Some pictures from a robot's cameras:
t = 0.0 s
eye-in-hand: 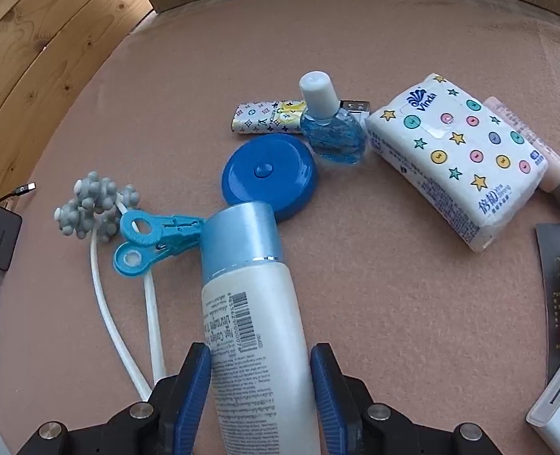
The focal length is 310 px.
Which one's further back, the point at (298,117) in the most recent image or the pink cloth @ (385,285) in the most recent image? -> The point at (298,117) in the most recent image.
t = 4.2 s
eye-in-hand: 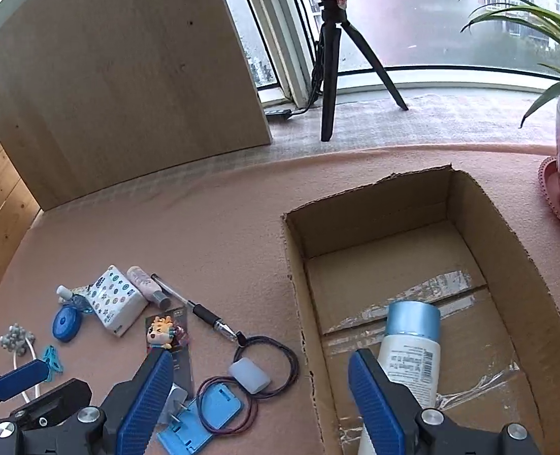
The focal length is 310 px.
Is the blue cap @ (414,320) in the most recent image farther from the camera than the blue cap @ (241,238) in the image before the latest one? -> Yes.
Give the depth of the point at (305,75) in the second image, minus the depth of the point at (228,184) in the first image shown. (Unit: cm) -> 32.3 centimeters.
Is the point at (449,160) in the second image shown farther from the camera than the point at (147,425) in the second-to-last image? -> Yes.
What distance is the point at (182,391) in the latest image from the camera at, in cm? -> 23.7 centimeters.
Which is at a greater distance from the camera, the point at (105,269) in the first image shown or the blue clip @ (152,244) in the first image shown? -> The point at (105,269) in the first image shown.
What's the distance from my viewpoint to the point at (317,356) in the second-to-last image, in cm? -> 10.2 centimeters.
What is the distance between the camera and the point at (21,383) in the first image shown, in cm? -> 18.5 centimeters.
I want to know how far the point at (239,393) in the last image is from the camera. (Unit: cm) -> 23.2 centimeters.
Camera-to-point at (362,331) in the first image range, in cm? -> 12.5 centimeters.
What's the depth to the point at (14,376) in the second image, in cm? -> 16.7 centimeters.
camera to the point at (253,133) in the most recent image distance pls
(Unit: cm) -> 45.0 centimeters.
